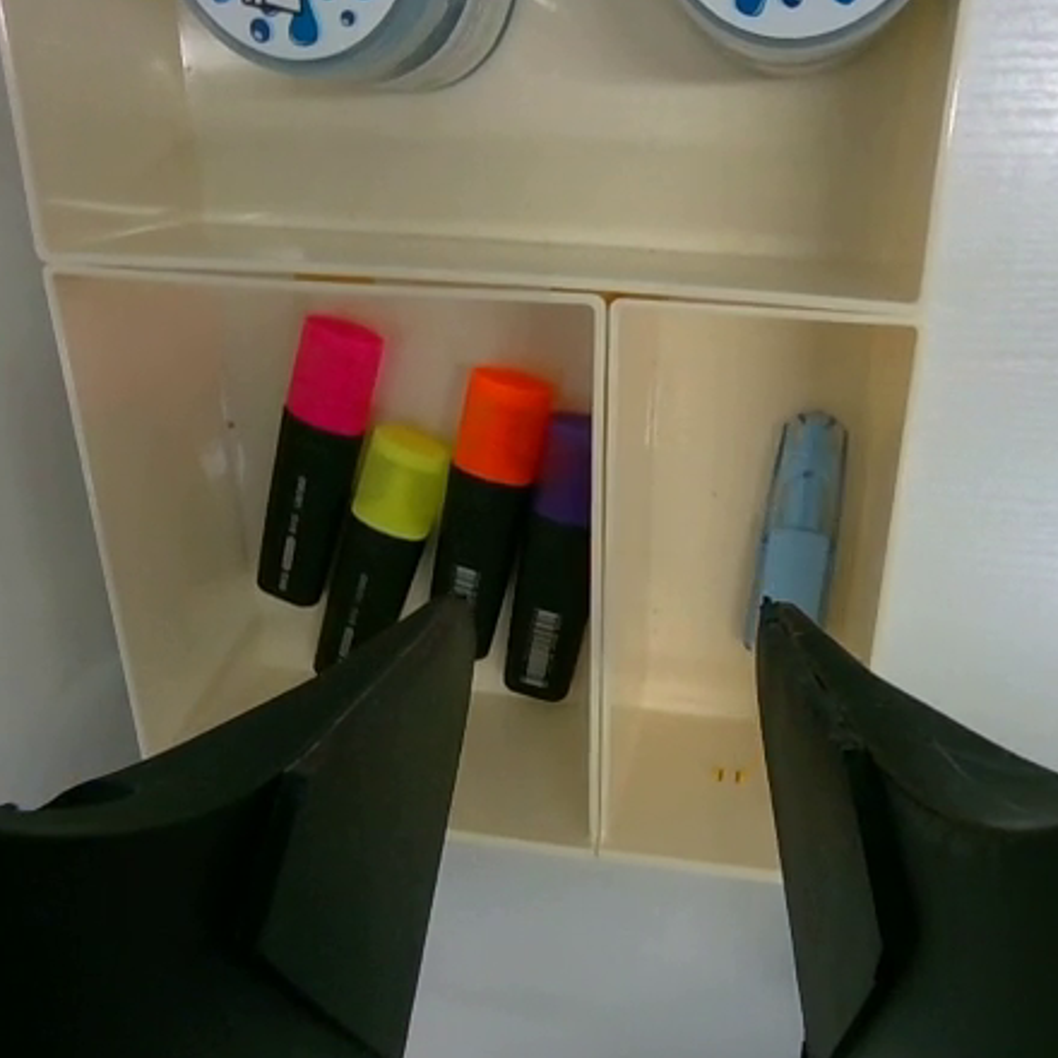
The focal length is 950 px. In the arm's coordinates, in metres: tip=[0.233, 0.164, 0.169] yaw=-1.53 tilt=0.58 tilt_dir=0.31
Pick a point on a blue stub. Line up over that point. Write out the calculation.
Blue stub: pixel (797, 527)
Going straight down, the gripper lands at: (712, 408)
Error right in the image ≈ 0.028 m
Error up in the image ≈ -0.035 m
Image right, in the arm's axes = (cos(yaw), sin(yaw)) = (cos(-1.53), sin(-1.53)) = (0.041, -0.999)
Image up, in the arm's axes = (-sin(yaw), cos(yaw)) = (0.999, 0.041)
Move = error right * image right + error up * image up = 0.028 * (0.041, -0.999) + (-0.035) * (0.999, 0.041) = (-0.034, -0.029) m
Target = tip + move = (0.233, 0.164) + (-0.034, -0.029) = (0.199, 0.135) m
Length of the move = sqrt((-0.034)^2 + (-0.029)^2) = 0.045 m
Lined up to begin with (within 0.02 m)? 0.045 >= 0.02, so no
